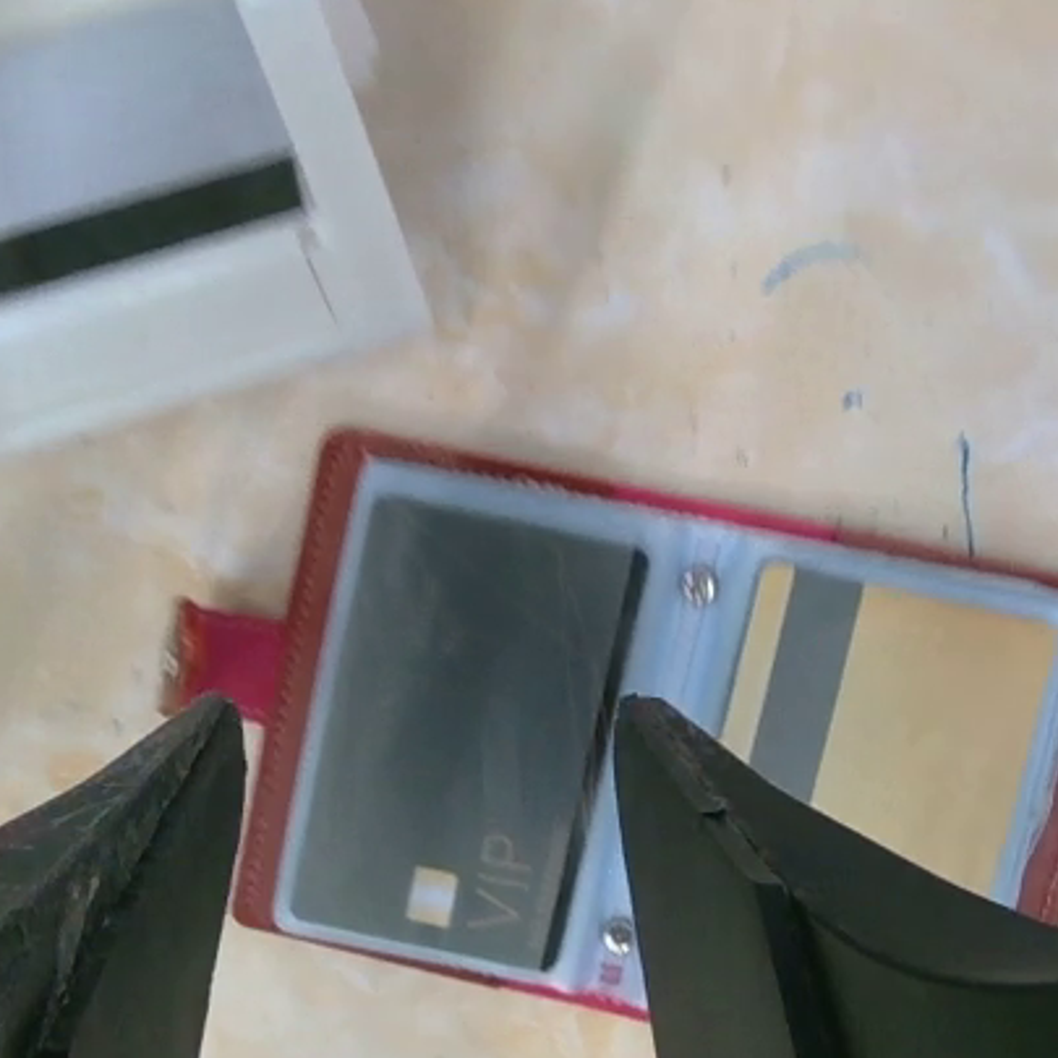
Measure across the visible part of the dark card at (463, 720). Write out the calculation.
Real size ~ 8.5 cm
Opposite edges: (415, 945), (506, 521)
Size in pixels = sqrt((506 - 415)**2 + (945 - 521)**2) = 434 px
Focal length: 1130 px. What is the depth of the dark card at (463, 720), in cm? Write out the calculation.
Distance = focal length * real size / size in pixels = 1130 * 8.5 / 434 = 22.1 cm
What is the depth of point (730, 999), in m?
0.092
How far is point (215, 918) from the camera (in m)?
0.130
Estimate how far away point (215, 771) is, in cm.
13.2
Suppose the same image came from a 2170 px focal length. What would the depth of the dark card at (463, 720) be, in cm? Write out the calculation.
Distance = focal length * real size / size in pixels = 2170 * 8.5 / 434 = 42.5 cm
